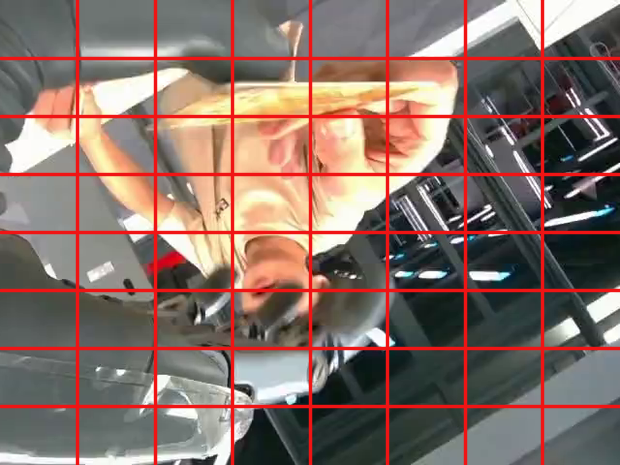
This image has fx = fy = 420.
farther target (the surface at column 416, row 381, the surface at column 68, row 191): surface at column 416, row 381
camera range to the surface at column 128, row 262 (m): 1.1
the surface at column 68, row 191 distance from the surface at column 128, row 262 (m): 0.3
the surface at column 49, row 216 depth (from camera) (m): 1.1
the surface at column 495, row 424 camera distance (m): 2.7
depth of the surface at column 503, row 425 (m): 2.7
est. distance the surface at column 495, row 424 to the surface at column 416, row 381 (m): 0.5
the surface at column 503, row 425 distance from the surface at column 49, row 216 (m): 2.9
